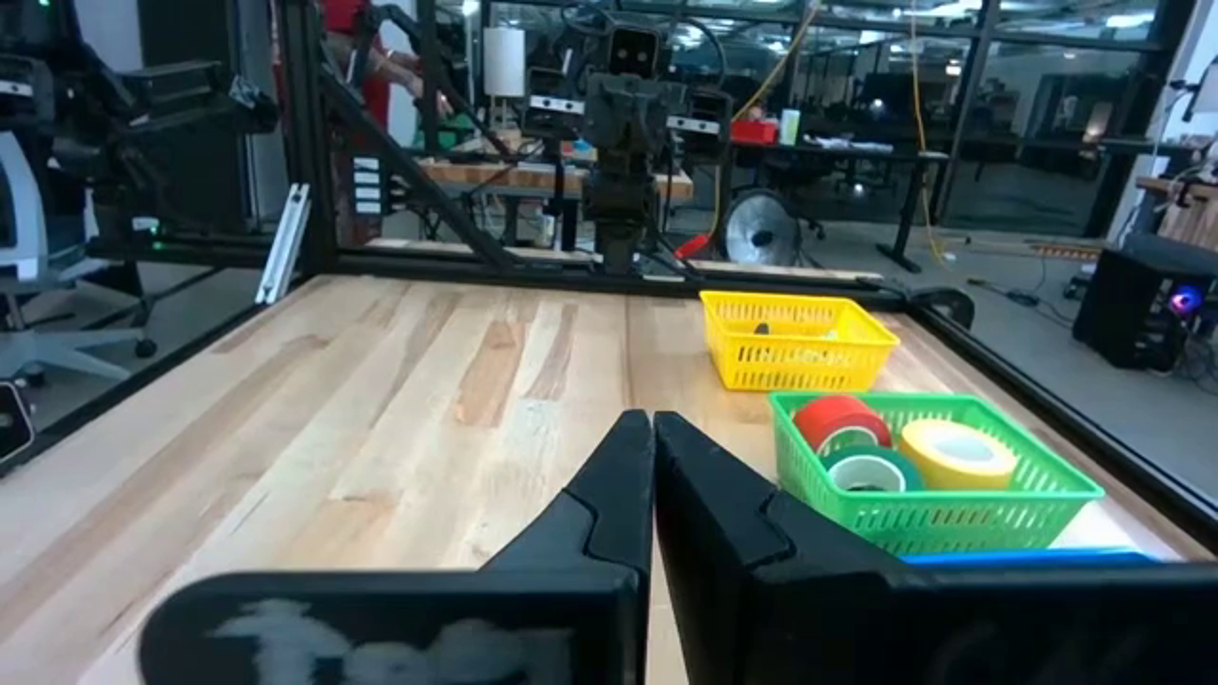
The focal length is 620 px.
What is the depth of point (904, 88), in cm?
416.0
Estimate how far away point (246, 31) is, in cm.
348.1
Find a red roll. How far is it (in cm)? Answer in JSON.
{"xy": [834, 417], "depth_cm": 37.7}
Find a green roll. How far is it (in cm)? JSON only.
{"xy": [868, 467], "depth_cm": 36.4}
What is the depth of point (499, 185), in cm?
172.3
